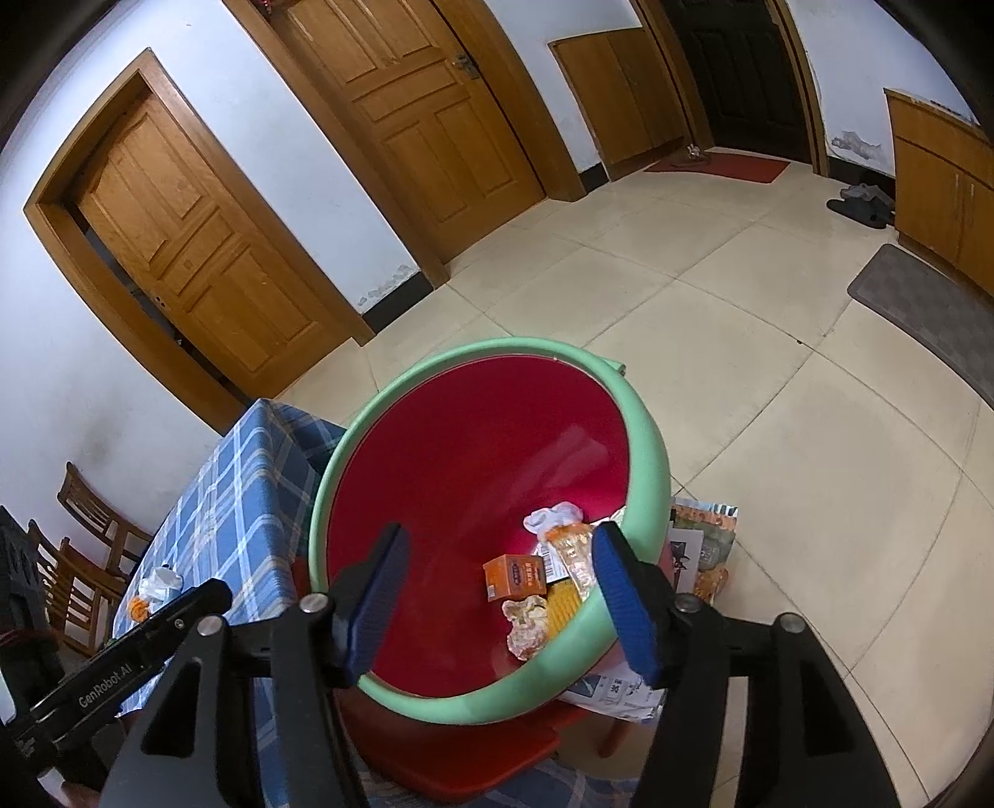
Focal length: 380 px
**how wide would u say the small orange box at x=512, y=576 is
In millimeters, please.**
63 millimeters

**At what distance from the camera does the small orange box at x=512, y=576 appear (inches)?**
14.5 inches

